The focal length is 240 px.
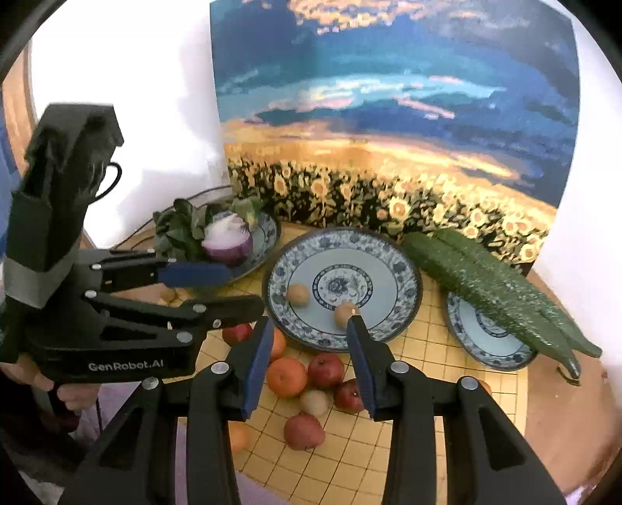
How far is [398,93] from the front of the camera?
0.643ft

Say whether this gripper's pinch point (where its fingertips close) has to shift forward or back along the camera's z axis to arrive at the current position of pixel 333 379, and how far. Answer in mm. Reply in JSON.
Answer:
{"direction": "forward", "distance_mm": 46}

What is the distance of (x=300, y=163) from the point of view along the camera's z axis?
303 mm

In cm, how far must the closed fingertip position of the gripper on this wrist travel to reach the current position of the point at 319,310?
11.8

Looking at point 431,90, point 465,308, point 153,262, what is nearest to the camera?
point 153,262

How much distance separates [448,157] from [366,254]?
6.16 inches

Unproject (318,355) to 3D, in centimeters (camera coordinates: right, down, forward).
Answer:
(0.6, 8.1, 19.1)

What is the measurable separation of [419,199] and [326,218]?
5.35 inches

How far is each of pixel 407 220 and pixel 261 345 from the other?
256mm

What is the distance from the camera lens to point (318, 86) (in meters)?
0.225

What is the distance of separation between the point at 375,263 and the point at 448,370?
15.2 cm

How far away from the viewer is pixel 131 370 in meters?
0.066

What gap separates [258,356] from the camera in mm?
85

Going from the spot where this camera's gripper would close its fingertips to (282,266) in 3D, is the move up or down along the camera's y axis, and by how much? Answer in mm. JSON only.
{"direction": "up", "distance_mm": 28}

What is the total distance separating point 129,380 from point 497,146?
13.45 inches

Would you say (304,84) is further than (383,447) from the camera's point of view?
Yes

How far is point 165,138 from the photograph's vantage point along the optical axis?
332 millimetres

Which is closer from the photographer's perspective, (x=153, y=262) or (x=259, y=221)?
(x=153, y=262)

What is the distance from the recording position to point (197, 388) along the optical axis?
6.2cm

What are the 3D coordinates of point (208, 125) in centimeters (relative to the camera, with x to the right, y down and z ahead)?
(-18.7, -24.3, 35.2)

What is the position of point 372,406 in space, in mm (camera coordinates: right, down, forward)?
(20, 47, 65)

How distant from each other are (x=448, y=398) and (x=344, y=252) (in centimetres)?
24.7

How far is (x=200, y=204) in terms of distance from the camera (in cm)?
43.2

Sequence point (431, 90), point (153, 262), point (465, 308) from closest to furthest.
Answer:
point (153, 262) → point (431, 90) → point (465, 308)

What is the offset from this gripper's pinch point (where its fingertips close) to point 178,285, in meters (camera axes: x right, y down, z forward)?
(-0.101, -0.017, 0.029)

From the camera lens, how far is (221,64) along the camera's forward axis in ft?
0.788

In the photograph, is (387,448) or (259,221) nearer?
(387,448)
